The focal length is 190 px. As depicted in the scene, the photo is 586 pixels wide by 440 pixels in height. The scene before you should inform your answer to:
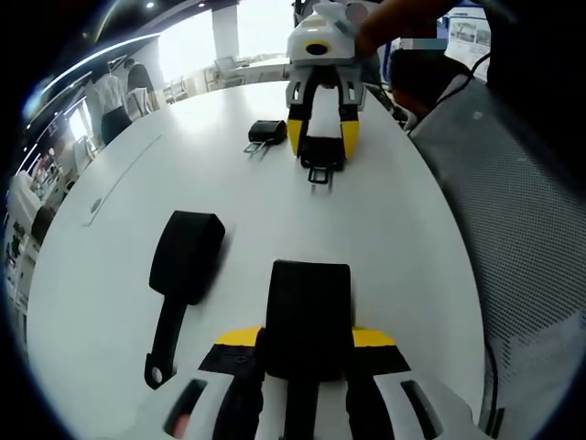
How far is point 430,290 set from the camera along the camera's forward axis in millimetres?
135

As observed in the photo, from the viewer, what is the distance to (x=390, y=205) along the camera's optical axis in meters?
0.188

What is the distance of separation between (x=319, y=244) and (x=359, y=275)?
42 millimetres

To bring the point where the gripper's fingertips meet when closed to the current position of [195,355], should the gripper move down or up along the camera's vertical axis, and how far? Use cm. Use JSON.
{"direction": "down", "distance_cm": 3.2}

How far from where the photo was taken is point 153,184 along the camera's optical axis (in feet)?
0.733

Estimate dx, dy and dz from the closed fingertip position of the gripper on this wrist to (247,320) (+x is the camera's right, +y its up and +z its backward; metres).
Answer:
(-0.043, -0.004, -0.011)

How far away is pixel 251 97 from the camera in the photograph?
1.462 feet

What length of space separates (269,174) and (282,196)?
0.042 meters

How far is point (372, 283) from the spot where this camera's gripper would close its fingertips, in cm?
6.1

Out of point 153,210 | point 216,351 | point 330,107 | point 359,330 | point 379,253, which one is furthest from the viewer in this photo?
point 330,107

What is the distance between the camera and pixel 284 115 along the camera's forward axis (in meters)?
0.331

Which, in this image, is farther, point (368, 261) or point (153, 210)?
point (153, 210)

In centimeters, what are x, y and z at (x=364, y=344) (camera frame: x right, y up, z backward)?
(3.1, -5.4, -8.0)

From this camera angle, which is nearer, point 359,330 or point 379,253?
point 359,330

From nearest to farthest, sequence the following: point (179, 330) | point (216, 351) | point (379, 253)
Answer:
point (216, 351) < point (179, 330) < point (379, 253)

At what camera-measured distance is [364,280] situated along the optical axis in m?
0.144

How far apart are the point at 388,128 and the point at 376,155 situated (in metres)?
0.126

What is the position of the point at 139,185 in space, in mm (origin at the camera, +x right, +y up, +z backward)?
(-264, 79, -227)

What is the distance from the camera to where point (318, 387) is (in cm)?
9.2

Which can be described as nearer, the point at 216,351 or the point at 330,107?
the point at 216,351

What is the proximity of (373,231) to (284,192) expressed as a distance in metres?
0.098

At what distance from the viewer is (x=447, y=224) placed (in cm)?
17.4

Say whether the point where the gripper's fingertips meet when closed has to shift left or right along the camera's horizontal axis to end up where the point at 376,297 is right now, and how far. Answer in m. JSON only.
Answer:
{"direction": "right", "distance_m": 0.054}

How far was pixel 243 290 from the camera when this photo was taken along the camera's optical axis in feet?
0.460

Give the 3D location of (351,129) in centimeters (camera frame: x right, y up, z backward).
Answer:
(5.7, 12.2, -19.8)

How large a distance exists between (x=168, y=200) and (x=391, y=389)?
27.0cm

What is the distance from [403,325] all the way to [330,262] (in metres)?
0.078
